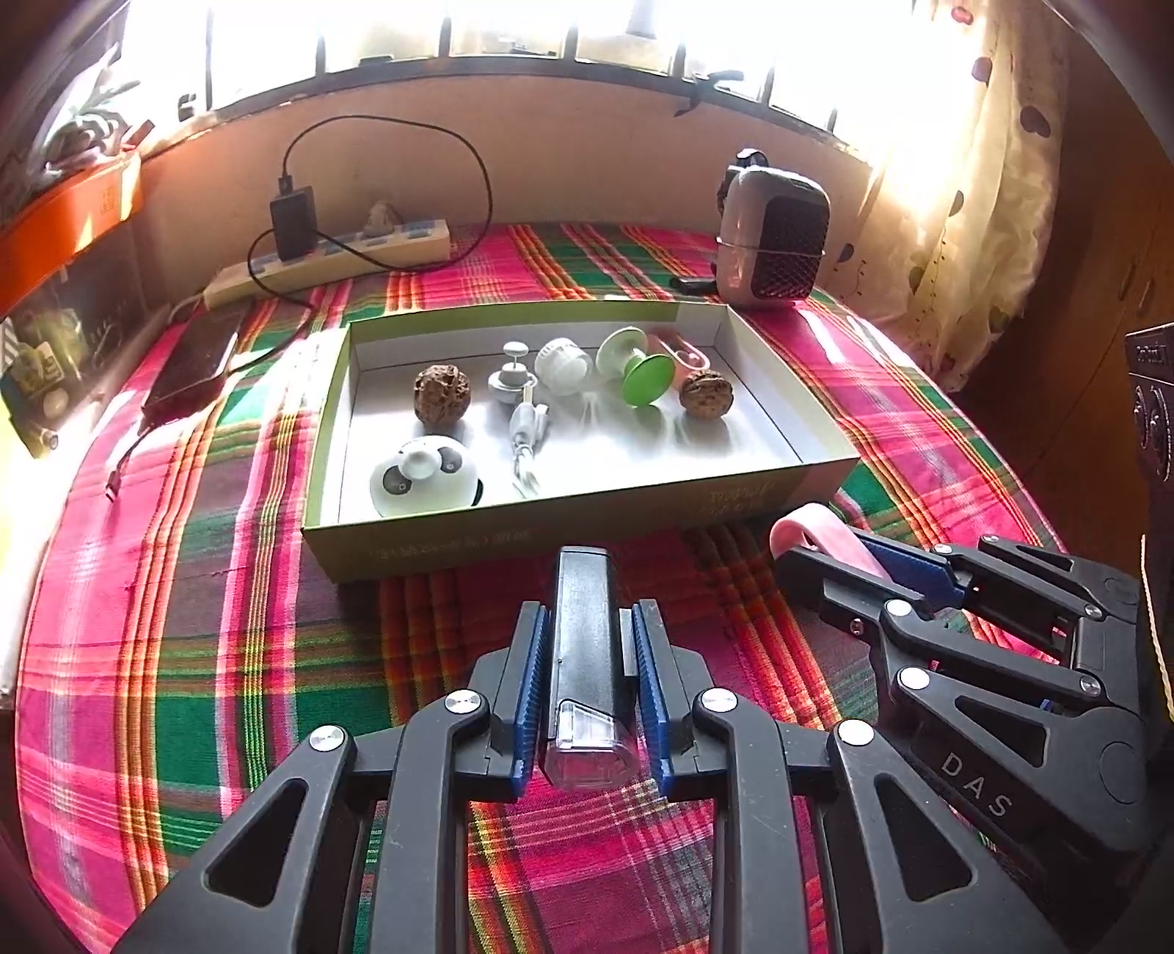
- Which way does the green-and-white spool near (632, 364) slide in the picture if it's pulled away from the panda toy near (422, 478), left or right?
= right
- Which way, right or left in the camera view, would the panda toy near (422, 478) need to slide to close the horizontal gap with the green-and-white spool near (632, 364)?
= right
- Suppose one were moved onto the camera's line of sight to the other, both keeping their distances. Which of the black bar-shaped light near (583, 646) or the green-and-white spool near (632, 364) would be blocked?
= the green-and-white spool
